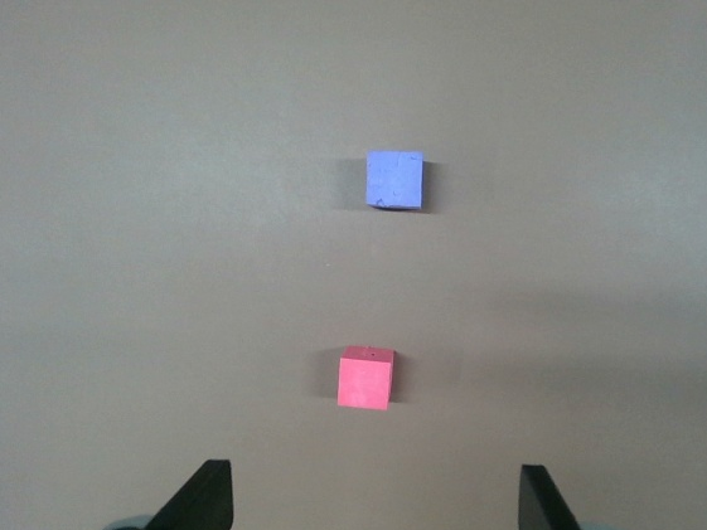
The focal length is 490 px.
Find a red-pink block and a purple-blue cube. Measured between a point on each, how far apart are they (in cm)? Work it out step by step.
Red-pink block: pixel (366, 365), depth ≈ 57.1 cm
Purple-blue cube: pixel (393, 170), depth ≈ 53.6 cm
Gap in the image plane ≈ 22.1 cm
Depth gap = 57.1 − 53.6 = 3.5 cm
Straight-line distance = √(gap in the image plane² + depth gap²) = √(22.1² + 3.5²) = 22.4 cm
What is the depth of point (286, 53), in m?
0.576
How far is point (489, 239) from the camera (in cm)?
60.3
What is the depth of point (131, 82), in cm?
58.5
